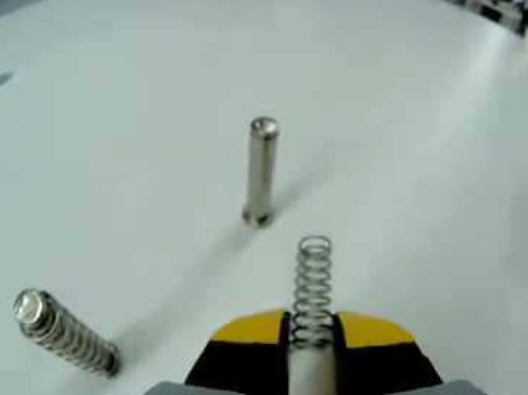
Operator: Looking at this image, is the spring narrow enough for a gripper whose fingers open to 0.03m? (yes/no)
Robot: yes
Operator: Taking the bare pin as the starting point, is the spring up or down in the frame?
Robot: down
